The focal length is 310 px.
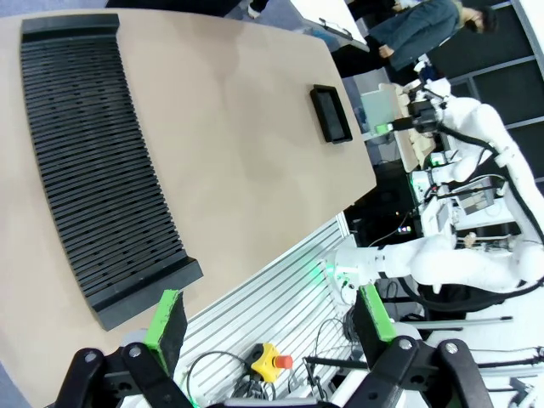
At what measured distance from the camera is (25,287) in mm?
301

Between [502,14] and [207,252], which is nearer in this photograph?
[207,252]

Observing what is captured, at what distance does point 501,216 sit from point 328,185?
3918mm

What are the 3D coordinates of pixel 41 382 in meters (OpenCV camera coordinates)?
(-0.315, 0.237, 0.286)

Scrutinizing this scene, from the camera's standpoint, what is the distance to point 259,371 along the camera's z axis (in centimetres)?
68.8

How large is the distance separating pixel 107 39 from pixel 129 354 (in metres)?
0.53

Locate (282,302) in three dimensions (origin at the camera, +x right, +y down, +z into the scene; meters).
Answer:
(0.032, 0.270, 0.866)

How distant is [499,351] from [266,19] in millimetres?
3679

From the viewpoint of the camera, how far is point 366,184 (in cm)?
105.6

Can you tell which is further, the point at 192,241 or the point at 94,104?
the point at 192,241

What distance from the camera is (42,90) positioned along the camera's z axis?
339mm

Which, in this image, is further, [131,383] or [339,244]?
[339,244]

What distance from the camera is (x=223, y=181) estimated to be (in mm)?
595

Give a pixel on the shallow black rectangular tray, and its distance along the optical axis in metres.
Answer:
(330,114), 0.932 metres

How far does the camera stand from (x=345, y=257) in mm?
1043

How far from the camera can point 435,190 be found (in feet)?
6.41

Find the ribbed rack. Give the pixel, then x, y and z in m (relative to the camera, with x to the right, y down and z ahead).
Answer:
[98,161], at (-0.254, -0.069, 0.399)

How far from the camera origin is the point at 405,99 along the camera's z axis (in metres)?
2.13

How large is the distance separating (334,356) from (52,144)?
41.35 inches
